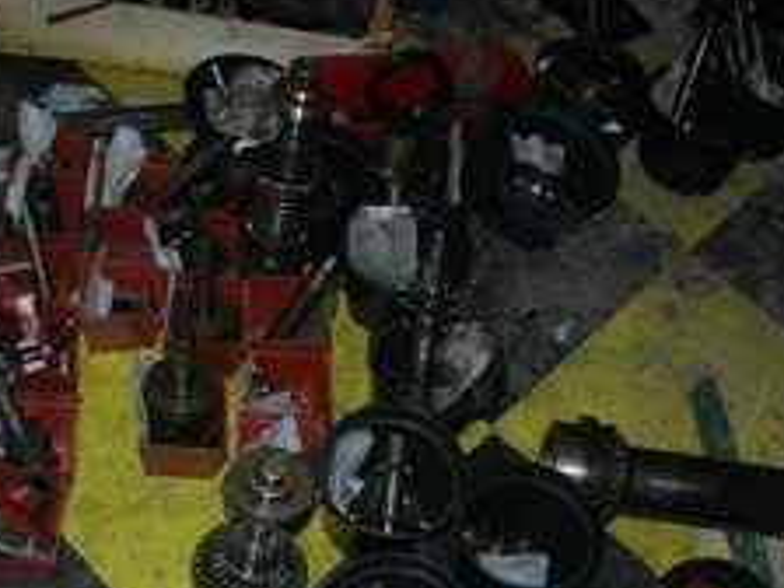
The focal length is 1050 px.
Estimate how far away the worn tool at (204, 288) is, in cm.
159.5
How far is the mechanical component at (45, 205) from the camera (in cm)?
167.5
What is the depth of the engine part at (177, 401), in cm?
144.4
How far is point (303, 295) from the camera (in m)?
1.668
